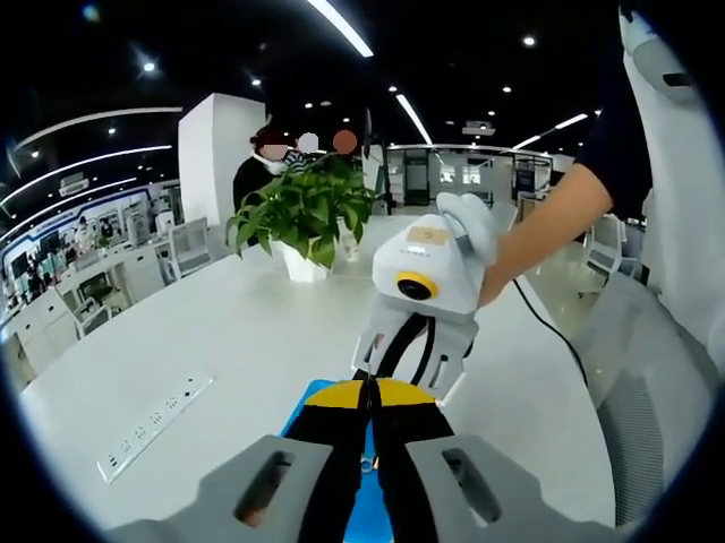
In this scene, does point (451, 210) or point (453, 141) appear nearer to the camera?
point (451, 210)

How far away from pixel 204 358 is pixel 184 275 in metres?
2.070

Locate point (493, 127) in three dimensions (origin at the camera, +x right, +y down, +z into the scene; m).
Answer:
(2.957, -3.408, 4.260)

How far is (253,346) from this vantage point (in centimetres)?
38.6

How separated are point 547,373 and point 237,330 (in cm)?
56.9

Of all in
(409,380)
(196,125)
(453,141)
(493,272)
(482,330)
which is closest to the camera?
(493,272)

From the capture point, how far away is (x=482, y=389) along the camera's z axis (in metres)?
0.269

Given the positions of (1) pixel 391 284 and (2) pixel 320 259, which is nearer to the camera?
(1) pixel 391 284

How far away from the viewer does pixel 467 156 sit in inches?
192.96

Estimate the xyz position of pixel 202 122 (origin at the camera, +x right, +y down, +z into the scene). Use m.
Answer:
(-2.174, -1.981, 2.118)

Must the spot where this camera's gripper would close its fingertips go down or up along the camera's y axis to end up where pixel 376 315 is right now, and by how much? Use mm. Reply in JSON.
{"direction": "up", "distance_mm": 23}

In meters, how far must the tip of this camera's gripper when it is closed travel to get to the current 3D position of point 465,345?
0.080

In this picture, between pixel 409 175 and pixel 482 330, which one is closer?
pixel 482 330

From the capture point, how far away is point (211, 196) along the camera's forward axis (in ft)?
8.046

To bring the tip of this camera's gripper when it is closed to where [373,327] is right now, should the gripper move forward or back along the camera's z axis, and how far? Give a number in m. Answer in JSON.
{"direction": "forward", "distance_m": 0.077}

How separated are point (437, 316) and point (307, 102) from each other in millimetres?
4433

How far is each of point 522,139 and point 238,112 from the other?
19.590ft

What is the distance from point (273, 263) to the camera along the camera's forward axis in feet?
2.796

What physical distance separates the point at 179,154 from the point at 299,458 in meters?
4.082

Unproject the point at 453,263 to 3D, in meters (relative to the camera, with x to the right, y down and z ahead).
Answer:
(0.050, -0.006, 0.132)

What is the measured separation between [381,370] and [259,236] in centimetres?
51.4

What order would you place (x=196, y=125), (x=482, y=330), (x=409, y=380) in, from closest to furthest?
(x=409, y=380)
(x=482, y=330)
(x=196, y=125)

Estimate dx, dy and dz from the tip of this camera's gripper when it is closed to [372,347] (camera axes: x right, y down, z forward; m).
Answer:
(0.001, 0.001, 0.068)

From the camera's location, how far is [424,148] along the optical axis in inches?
195.91

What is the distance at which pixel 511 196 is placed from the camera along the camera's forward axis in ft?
16.001

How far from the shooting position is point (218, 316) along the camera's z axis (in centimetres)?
48.7

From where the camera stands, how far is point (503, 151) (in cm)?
456.0
